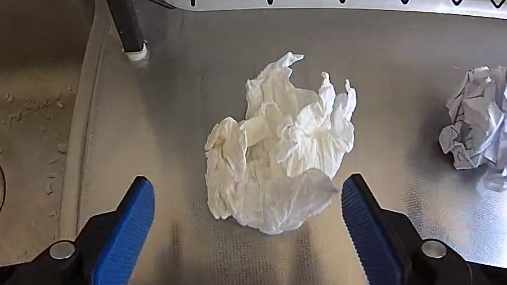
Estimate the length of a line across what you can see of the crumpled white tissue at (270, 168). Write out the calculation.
Real span ≈ 6.4 cm
Edges: (252, 227), (297, 88)
Span in pixels = √((297 − 252)² + (227 − 88)²) = 146 px
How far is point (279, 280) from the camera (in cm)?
13.6
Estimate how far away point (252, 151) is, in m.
0.139
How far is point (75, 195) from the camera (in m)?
0.152
